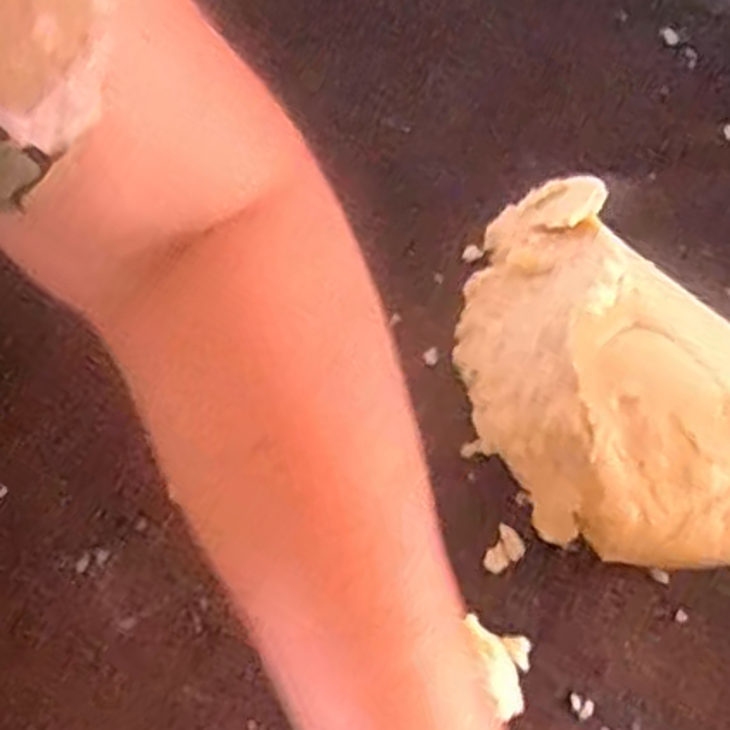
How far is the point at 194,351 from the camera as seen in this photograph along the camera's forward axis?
0.316 m

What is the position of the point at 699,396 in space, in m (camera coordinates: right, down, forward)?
(0.156, 0.014, 0.471)

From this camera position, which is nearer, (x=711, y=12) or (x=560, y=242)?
(x=560, y=242)

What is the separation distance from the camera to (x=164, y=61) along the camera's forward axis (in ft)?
0.990

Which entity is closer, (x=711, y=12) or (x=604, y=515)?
(x=604, y=515)

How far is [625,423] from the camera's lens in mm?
478

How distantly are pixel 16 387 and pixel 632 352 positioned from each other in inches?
11.91

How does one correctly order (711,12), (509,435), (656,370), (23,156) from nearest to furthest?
(23,156)
(656,370)
(509,435)
(711,12)

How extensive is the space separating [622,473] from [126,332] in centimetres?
25.9

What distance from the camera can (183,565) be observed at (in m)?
0.508

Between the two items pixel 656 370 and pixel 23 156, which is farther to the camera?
pixel 656 370

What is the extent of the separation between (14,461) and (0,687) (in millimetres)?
109

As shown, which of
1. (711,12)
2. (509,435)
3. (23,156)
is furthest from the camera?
(711,12)

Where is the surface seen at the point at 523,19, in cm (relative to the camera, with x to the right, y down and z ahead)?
(11.4, -24.7, 72.5)

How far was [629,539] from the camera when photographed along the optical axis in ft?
1.632

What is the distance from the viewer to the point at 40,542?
514 mm

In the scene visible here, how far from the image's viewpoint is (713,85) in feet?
2.211

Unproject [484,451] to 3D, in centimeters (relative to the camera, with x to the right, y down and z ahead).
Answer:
(6.3, 4.6, 54.1)

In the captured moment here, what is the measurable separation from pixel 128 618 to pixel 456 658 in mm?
258

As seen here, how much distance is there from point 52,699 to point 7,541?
0.080m

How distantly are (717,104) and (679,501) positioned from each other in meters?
0.322

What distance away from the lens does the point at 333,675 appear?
0.296 m

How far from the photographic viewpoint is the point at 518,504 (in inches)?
20.89
